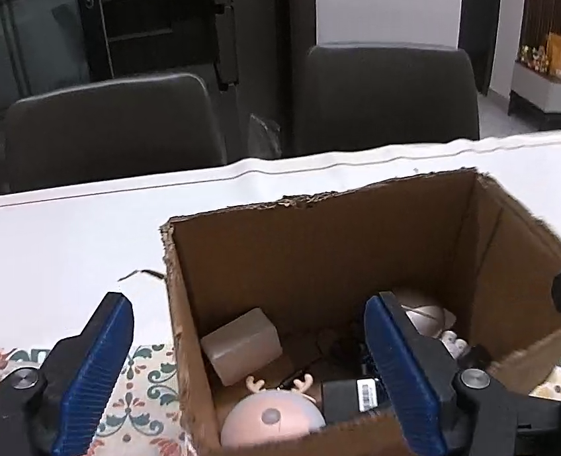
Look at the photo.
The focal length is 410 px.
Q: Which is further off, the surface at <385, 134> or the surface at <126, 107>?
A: the surface at <385, 134>
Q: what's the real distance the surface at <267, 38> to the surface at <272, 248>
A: about 1375 millimeters
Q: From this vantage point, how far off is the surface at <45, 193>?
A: about 530 millimeters
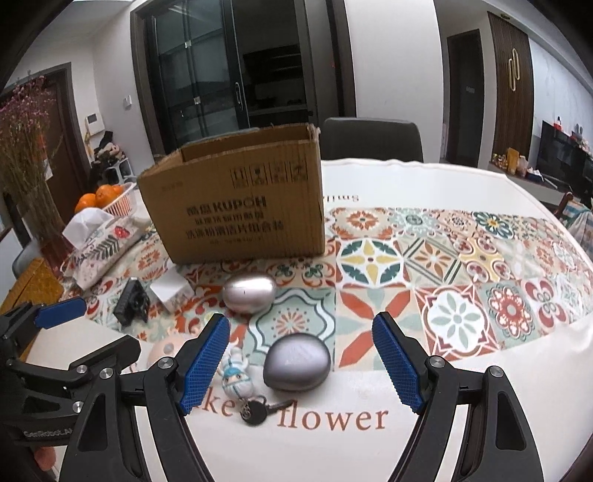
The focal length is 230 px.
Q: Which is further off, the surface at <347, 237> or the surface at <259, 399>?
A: the surface at <347, 237>
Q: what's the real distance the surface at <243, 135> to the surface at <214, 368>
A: about 334 millimeters
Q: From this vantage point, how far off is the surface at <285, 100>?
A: about 2730 millimeters
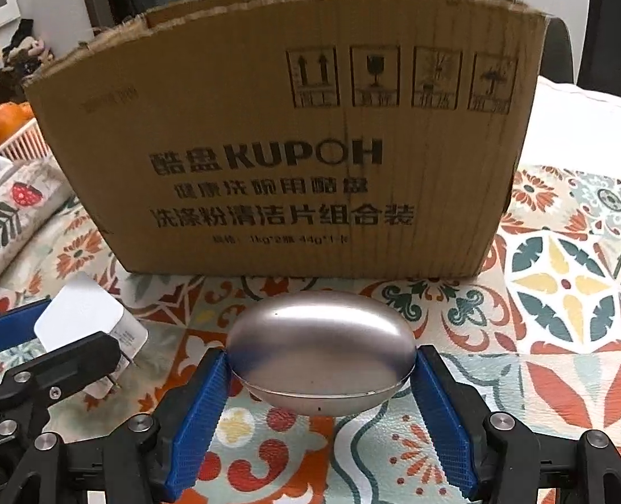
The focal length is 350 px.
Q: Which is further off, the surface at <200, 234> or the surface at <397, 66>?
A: the surface at <200, 234>
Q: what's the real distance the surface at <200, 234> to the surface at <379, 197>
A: about 96 millimeters
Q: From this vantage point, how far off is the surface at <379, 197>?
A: about 148 millimeters
